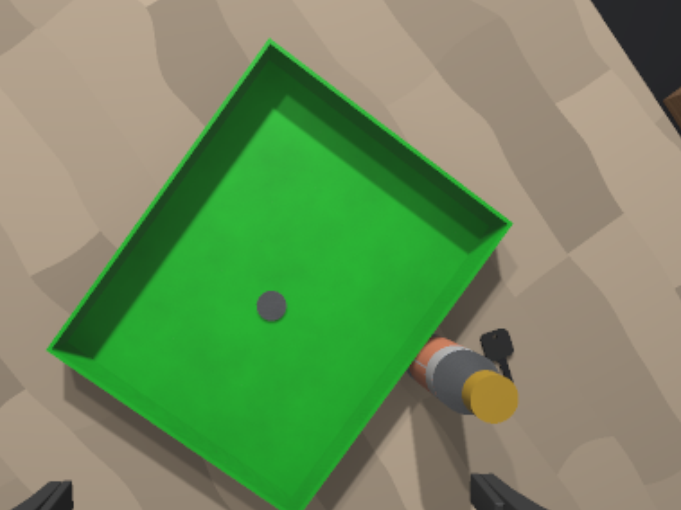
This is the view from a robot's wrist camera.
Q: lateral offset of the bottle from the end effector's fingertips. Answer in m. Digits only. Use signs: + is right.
+0.123
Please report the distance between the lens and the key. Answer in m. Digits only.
0.434
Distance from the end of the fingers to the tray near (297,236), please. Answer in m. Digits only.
0.299
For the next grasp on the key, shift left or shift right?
right
